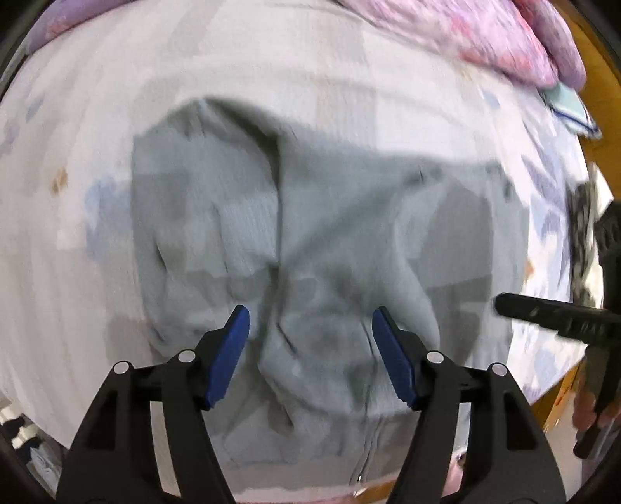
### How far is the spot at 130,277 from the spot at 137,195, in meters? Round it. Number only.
0.07

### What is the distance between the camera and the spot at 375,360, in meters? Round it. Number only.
0.18

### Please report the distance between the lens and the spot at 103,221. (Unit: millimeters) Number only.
140

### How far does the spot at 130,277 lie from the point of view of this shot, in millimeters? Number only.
146

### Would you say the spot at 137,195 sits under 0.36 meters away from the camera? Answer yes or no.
yes

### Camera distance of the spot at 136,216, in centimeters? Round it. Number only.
15

